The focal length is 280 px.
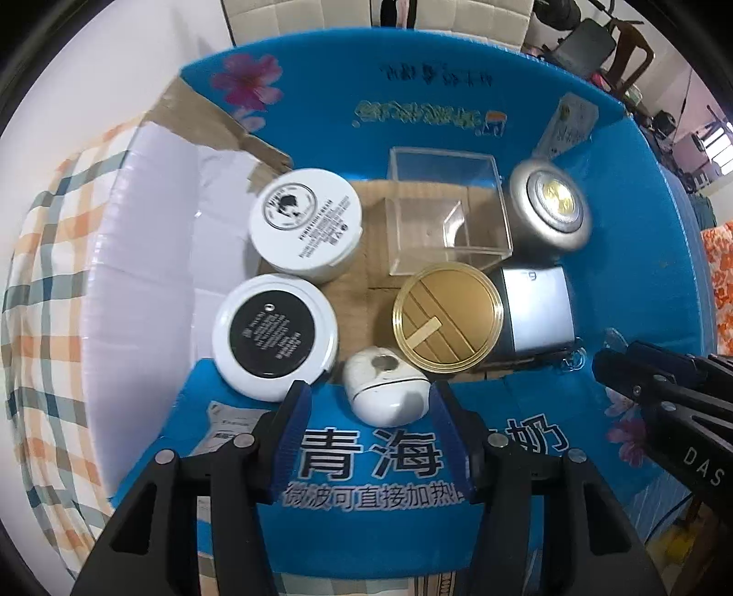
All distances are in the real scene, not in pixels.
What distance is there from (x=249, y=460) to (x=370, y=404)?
0.079m

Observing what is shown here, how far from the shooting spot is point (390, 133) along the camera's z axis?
0.164 meters

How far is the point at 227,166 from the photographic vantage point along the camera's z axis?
156 millimetres

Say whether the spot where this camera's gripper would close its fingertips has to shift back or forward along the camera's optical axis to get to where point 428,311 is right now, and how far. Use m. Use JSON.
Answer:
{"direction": "forward", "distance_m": 0.022}

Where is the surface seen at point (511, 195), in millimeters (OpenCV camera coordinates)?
(86, -71, 143)

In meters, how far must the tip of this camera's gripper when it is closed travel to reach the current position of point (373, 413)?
0.017

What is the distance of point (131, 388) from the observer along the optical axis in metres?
0.098

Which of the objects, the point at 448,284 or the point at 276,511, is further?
the point at 448,284

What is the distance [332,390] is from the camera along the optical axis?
0.165 metres

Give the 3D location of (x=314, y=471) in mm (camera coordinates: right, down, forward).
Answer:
(-24, 72, 112)

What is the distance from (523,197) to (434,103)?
8.3 cm

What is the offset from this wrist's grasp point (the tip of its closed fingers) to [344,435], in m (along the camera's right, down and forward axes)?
(-0.012, 0.028, 0.004)

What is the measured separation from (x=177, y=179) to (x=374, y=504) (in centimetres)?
19.7

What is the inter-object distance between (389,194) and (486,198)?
7.8cm

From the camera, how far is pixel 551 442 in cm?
11.6

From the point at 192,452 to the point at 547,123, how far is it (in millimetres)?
308

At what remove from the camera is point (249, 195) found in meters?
0.174

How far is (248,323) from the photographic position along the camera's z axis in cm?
14.4

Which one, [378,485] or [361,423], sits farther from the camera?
[361,423]

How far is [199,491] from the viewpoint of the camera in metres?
0.058

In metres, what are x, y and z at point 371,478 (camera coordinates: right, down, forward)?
(0.002, 0.073, 0.109)

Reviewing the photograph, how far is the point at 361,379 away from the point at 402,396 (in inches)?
0.92

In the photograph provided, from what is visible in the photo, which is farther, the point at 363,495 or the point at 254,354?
the point at 254,354

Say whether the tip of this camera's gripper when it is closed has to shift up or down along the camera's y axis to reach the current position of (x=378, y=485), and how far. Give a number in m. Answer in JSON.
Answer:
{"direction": "down", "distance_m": 0.040}

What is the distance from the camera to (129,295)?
0.333ft
